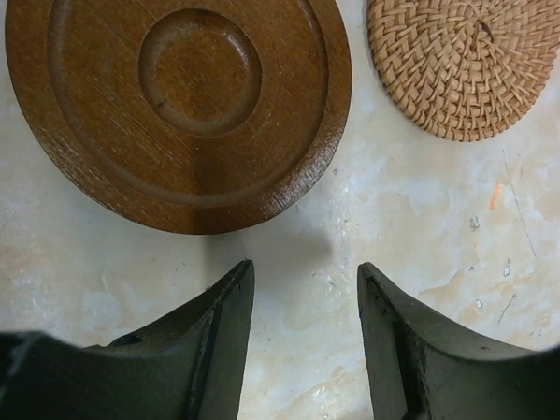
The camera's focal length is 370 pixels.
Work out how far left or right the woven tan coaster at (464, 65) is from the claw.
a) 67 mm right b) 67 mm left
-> a
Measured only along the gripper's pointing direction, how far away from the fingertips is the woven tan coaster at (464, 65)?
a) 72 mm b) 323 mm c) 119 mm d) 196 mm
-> a
